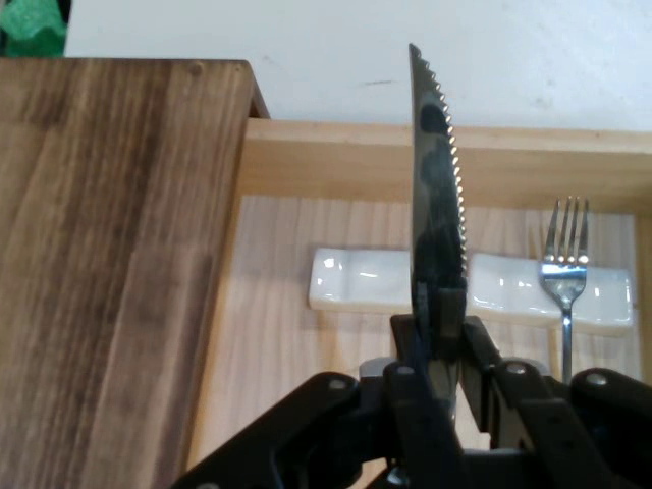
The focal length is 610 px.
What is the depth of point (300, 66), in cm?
55.2
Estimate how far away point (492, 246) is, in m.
0.455
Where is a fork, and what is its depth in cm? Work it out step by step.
Position in the image: (565, 274)
Edge pixels: (542, 288), (583, 291)
Span in pixels = √((583 - 542)² + (291 - 288)²) = 41 px
Physical span ≈ 2.6 cm
Depth = focal length · physical span / span in pixels = 610 · 2.6 / 41 = 38.7 cm
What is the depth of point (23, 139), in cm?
40.2
